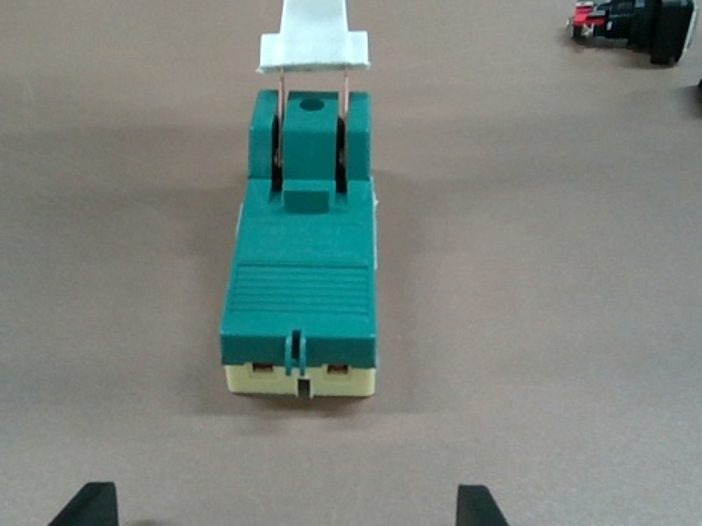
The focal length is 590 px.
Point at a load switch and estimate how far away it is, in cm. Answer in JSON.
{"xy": [301, 265], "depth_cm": 17.5}
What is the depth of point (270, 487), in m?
0.158
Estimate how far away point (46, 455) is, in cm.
16.4
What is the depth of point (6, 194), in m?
0.248
